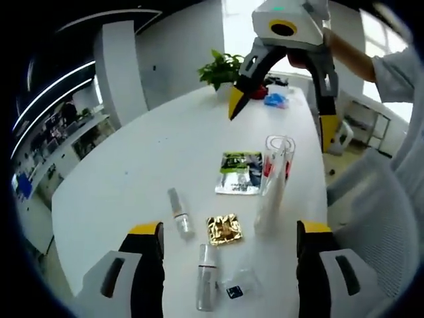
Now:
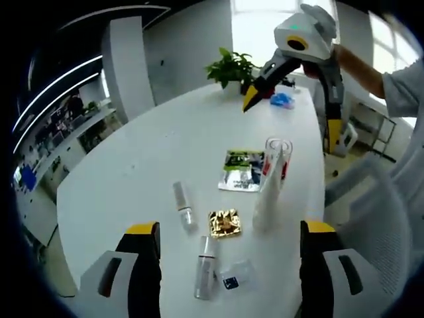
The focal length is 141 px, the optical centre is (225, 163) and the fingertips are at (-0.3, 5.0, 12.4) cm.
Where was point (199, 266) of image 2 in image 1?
[199, 277]
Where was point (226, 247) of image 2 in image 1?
[228, 255]
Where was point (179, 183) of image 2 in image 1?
[174, 189]
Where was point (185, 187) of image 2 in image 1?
[180, 193]
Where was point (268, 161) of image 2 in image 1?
[269, 161]
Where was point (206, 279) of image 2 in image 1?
[207, 291]
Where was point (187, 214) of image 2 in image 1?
[183, 221]
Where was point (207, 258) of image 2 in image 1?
[207, 267]
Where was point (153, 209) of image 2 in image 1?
[147, 217]
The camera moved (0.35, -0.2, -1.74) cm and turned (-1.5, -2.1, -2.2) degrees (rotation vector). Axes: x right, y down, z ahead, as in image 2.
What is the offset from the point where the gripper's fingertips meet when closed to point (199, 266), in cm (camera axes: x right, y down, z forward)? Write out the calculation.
Match in image 1: (199, 277)
Lens distortion: too large to triangulate
Estimated depth ≈ 18.4 cm
Right of the camera ≈ -4.4 cm
Down from the camera ≈ 17.1 cm
From the fingertips = (right, down, depth) − fingertips = (-4.4, 17.1, 18.4) − (-0.3, 5.0, 12.4) = (-4.1, 12.1, 6.0) cm
Would the fingertips close on that exact spot? no
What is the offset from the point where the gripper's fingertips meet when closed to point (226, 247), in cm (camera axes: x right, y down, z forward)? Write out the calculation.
Match in image 1: (228, 255)
Lens distortion: too large to triangulate
Estimated depth ≈ 23.3 cm
Right of the camera ≈ 0.2 cm
Down from the camera ≈ 15.9 cm
From the fingertips = (right, down, depth) − fingertips = (0.2, 15.9, 23.3) − (-0.3, 5.0, 12.4) = (0.5, 10.9, 10.9) cm
Would the fingertips close on that exact spot? no
